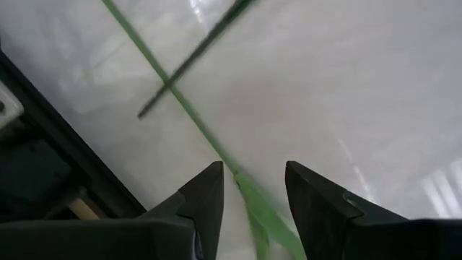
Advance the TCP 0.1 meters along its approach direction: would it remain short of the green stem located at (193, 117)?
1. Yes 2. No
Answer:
2. No
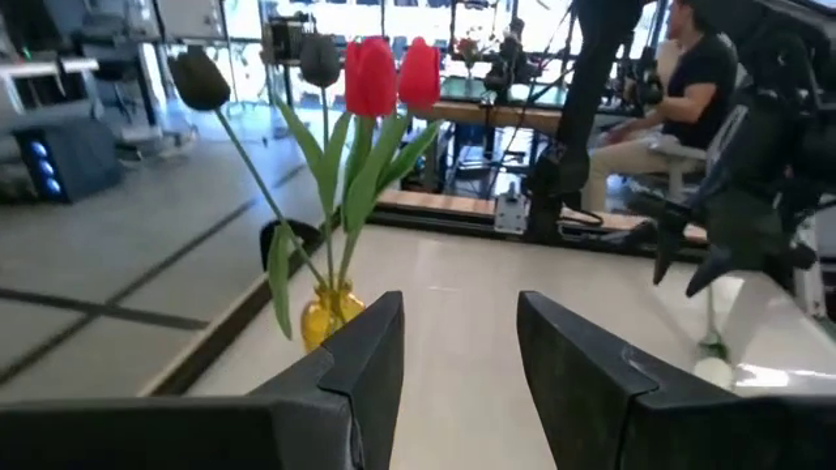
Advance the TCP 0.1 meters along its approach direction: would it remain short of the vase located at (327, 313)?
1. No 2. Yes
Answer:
2. Yes
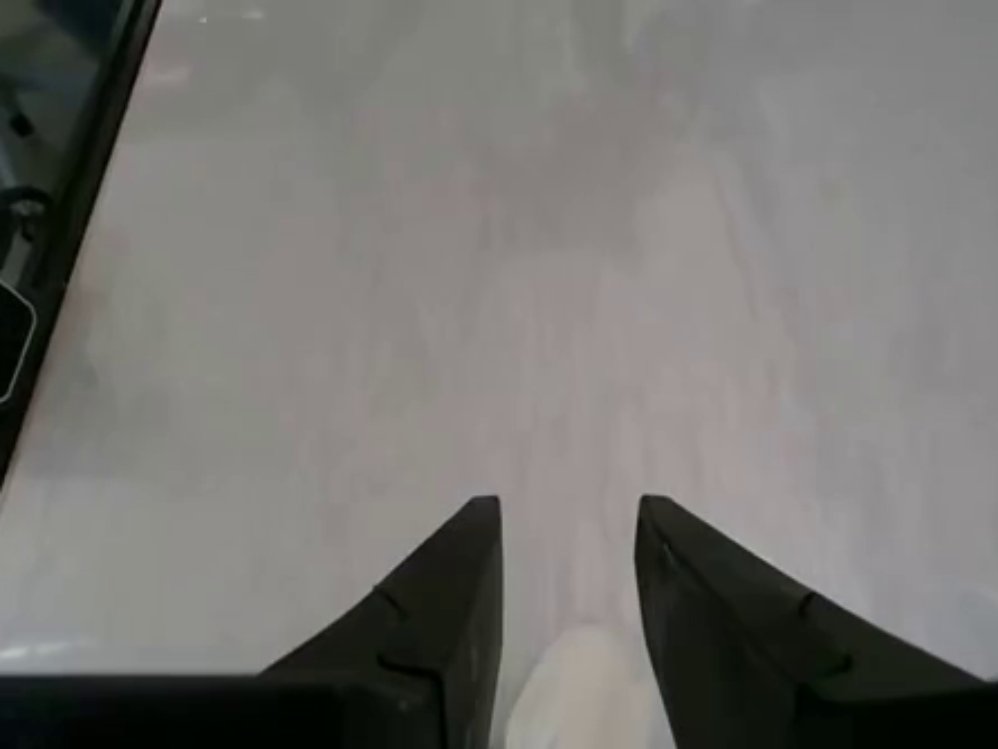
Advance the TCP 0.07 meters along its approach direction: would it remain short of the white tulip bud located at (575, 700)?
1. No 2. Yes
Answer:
1. No
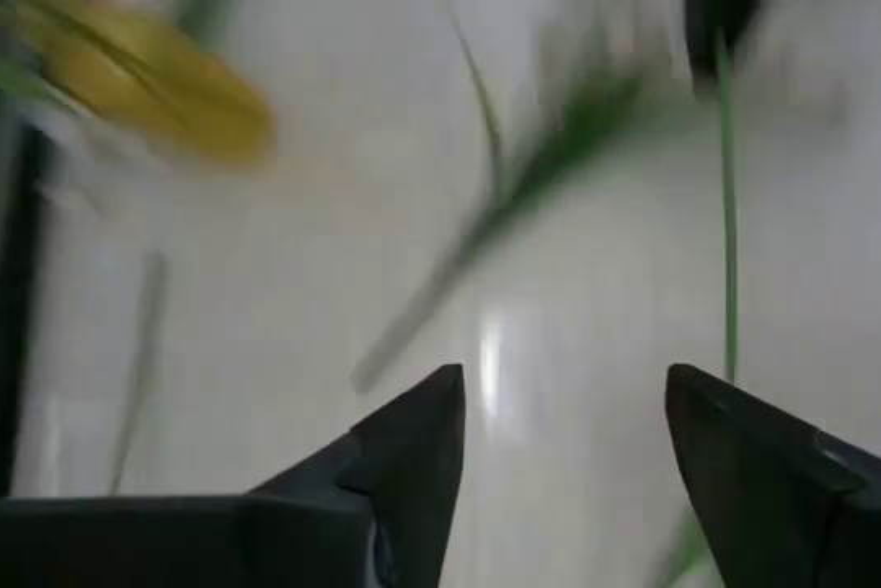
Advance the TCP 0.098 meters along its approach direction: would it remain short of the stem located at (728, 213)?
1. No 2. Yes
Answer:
2. Yes
